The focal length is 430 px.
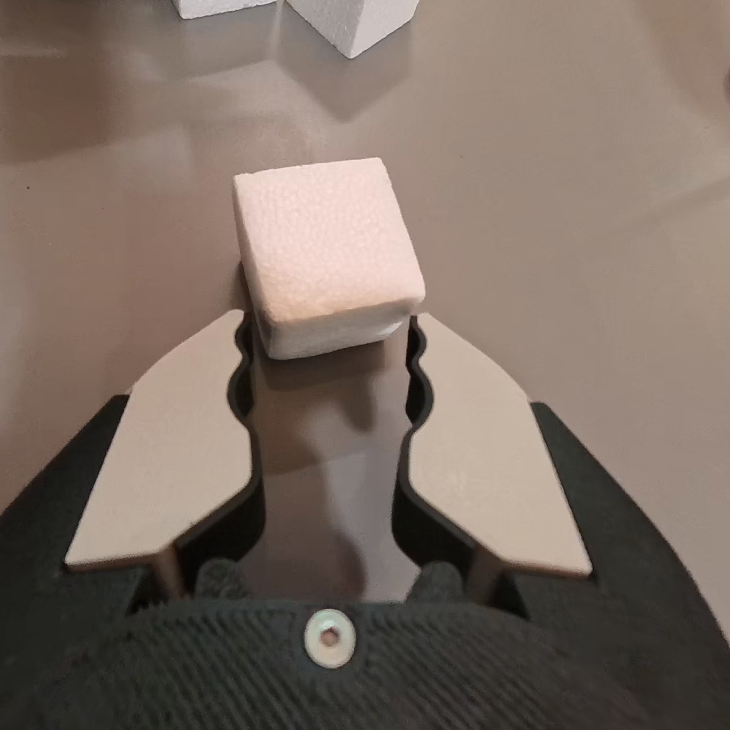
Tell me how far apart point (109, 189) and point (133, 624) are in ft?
0.545

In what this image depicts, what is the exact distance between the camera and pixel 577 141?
0.748ft

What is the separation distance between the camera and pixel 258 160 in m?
0.179

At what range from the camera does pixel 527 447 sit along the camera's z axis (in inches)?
3.40

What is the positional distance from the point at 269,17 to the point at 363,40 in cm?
4.8

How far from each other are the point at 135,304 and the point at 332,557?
0.116 m

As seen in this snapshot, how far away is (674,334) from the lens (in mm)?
214

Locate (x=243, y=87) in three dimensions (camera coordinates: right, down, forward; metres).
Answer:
(-0.056, -0.128, 0.185)

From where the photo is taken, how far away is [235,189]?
0.123 metres

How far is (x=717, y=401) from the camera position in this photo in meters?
0.211

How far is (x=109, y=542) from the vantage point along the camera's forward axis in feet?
0.206

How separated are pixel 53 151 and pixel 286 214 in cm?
11.3

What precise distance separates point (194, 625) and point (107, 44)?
9.09 inches

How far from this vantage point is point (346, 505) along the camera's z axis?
0.517 ft

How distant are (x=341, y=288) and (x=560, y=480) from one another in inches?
2.85

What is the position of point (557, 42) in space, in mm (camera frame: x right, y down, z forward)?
(107, -184, 242)

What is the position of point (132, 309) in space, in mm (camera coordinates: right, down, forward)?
(-87, -22, 152)

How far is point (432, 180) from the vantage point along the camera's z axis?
0.199 m
